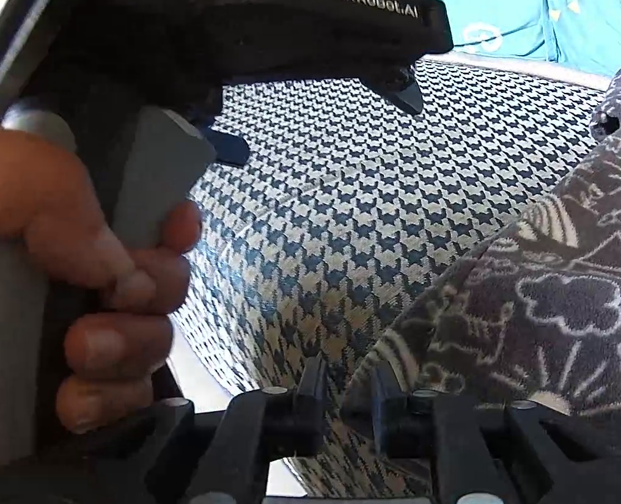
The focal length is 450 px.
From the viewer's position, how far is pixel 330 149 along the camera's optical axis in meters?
0.45

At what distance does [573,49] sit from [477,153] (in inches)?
12.41

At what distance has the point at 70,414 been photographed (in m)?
0.10

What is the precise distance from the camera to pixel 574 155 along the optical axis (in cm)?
35.1

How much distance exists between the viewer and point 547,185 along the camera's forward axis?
32.2 centimetres

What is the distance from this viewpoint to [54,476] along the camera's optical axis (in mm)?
57

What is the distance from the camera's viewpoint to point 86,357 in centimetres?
9.8

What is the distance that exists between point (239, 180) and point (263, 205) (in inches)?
2.76

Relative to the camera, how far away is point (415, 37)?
0.12 meters

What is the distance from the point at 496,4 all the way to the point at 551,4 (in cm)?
10.1

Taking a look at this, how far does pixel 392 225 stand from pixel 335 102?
32.2 cm

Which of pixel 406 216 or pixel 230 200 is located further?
pixel 230 200

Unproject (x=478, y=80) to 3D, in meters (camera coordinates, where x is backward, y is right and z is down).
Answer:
(-0.563, 0.226, -0.237)

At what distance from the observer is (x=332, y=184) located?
0.38m

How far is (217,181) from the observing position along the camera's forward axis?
445 mm

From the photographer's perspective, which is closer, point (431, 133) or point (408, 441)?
point (408, 441)

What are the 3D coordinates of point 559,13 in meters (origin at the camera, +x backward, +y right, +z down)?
(-0.515, 0.348, -0.347)

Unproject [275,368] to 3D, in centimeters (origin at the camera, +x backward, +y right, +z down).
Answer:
(-26.7, -2.2, 7.0)

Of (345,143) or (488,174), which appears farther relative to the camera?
(345,143)

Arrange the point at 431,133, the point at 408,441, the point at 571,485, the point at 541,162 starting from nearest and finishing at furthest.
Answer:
the point at 571,485
the point at 408,441
the point at 541,162
the point at 431,133

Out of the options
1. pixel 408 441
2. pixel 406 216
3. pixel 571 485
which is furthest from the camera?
pixel 406 216

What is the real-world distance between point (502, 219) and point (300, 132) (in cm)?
27.9

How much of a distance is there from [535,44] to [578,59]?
0.07 meters
